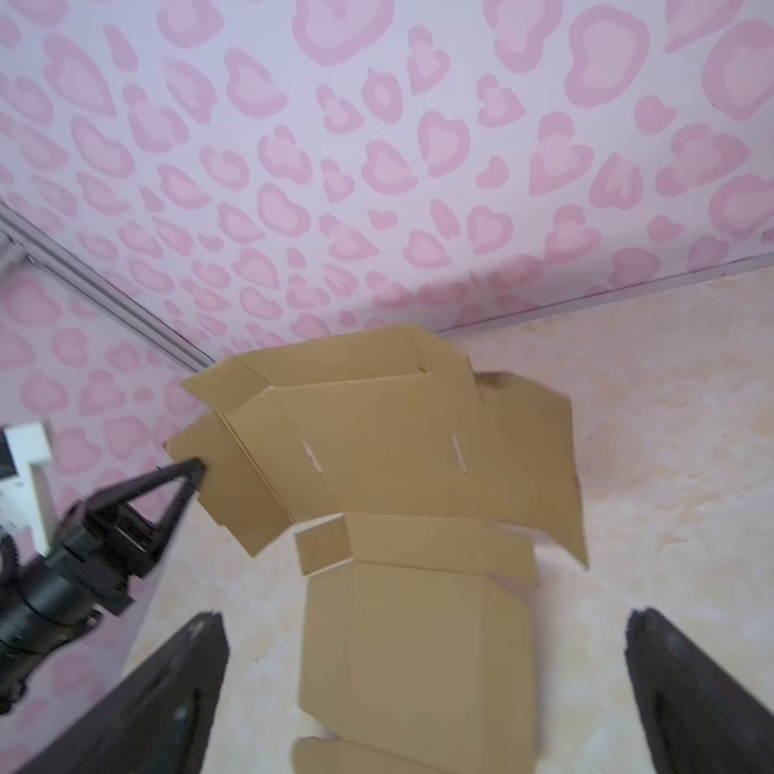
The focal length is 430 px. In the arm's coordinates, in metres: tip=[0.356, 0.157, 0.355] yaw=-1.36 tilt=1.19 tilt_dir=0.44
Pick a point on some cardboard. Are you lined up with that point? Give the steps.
Cardboard: at (419, 635)
Where the gripper would land, going straight down: (643, 715)
Gap right in the picture ≈ -0.163 m
Gap up in the picture ≈ 0.058 m
Picture right, in the arm's axes = (cos(yaw), sin(yaw)) = (cos(-1.36), sin(-1.36)) = (0.209, -0.978)
Picture up, in the arm's axes = (-sin(yaw), cos(yaw)) = (0.978, 0.209)
Move = gap right × picture right + gap up × picture up = -0.163 × (0.209, -0.978) + 0.058 × (0.978, 0.209) = (0.023, 0.172) m
Goal = tip + move = (0.356, 0.157) + (0.023, 0.172) = (0.379, 0.329) m
Length of the move = √(0.023² + 0.172²) = 0.174 m
Lined up (within 0.02 m)? 0.174 ≥ 0.02, so no
